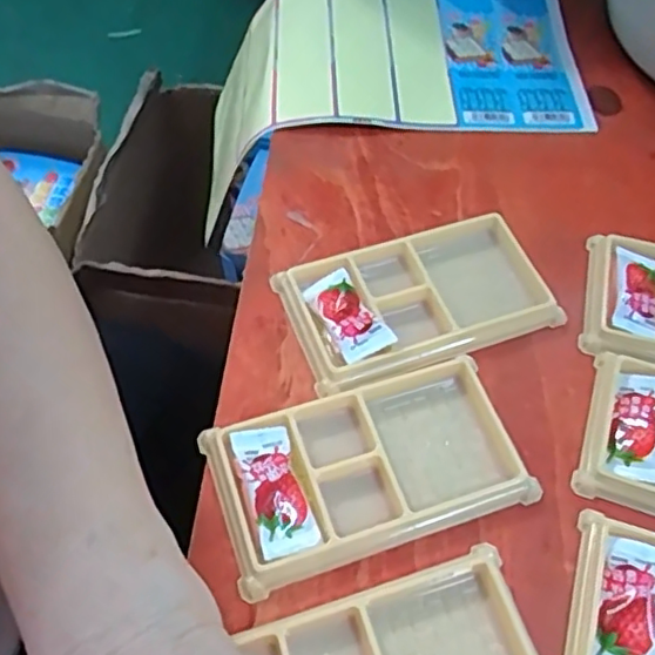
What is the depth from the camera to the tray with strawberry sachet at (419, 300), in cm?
37.5
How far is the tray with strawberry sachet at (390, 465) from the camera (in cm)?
32.2
